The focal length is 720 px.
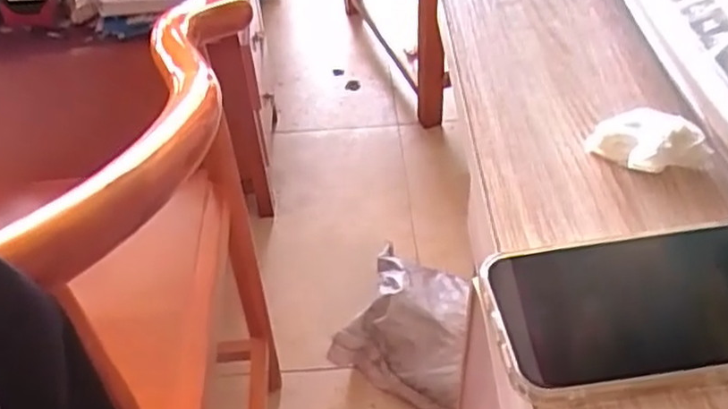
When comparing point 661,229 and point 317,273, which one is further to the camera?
point 317,273

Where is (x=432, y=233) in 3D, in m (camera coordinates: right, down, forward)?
(0.128, 0.054, 1.352)

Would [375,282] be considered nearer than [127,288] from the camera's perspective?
No

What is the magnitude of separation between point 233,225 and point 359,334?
0.328 meters

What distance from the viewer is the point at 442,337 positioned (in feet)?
3.627

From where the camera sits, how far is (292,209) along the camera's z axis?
4.590ft

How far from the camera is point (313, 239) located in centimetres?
135.7

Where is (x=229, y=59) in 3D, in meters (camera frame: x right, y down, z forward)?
(-0.218, -0.235, 1.156)

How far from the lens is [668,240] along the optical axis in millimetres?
343

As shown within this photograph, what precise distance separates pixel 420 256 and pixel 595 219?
38.96 inches

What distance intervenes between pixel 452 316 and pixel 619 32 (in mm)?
720

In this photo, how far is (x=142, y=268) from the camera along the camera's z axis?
0.762 meters

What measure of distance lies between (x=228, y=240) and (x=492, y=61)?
52.4 centimetres

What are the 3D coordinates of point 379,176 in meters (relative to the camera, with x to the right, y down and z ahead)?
(0.031, -0.056, 1.455)

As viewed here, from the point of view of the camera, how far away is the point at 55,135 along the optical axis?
117.2 cm

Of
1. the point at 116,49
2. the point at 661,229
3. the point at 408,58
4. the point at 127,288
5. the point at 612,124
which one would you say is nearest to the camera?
the point at 661,229

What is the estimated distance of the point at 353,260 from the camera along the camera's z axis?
4.238 feet

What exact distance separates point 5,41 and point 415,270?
0.784 metres

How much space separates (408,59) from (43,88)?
87.4cm

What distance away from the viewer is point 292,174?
1.444 m

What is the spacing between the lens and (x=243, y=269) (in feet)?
3.130

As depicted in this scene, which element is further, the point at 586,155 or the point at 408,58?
the point at 408,58

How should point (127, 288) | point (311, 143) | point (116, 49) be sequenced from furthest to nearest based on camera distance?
point (311, 143) → point (116, 49) → point (127, 288)
